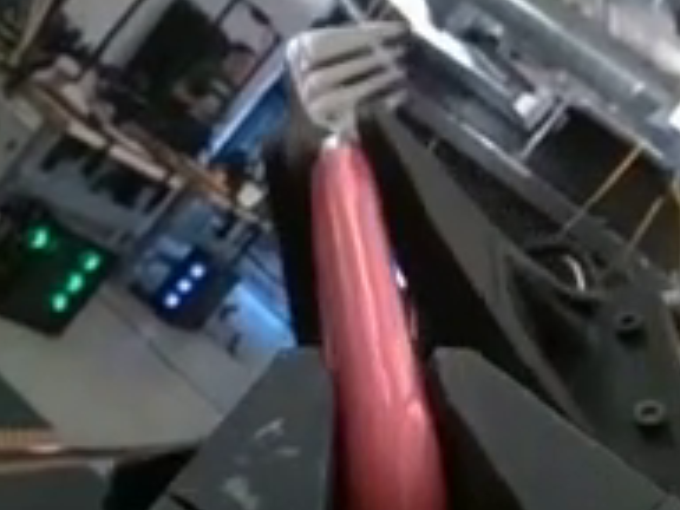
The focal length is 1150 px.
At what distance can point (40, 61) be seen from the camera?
4.626 m

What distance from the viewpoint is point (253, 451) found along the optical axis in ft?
0.272

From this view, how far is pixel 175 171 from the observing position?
5732mm

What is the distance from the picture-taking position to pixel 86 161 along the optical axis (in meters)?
5.208

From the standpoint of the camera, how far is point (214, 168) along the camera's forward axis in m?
6.118

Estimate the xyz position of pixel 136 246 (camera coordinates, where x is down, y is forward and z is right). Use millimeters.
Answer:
(-47, 5648, -1019)

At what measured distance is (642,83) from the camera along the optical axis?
208.65 inches

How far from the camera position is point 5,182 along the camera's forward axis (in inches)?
187.56

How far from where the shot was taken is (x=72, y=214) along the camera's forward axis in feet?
16.635

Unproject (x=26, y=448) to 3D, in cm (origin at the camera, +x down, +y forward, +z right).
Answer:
(62.9, 370.6, -102.9)

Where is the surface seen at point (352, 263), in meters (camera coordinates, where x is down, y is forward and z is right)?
(0.001, 0.114, 0.001)

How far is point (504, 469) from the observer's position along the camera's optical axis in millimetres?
81
